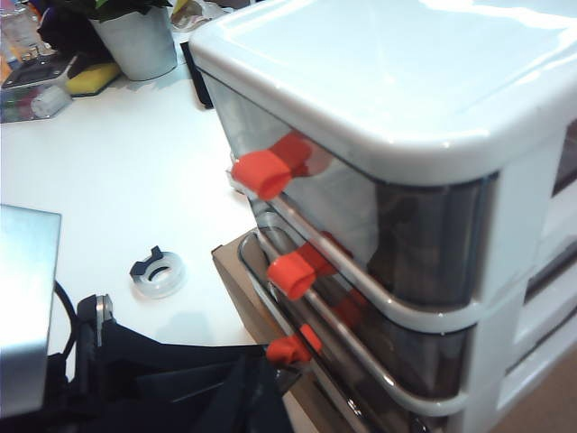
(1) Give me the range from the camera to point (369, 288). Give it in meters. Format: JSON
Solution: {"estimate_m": 0.119}
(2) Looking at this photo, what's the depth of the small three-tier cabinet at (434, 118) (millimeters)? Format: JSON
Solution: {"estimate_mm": 79}
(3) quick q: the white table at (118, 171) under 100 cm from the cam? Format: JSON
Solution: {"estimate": true}
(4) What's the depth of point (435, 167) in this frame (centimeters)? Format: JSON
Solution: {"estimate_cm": 7.6}
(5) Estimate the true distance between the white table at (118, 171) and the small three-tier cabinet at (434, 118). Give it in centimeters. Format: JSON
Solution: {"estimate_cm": 58.9}
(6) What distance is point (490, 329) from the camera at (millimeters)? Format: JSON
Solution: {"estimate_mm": 118}
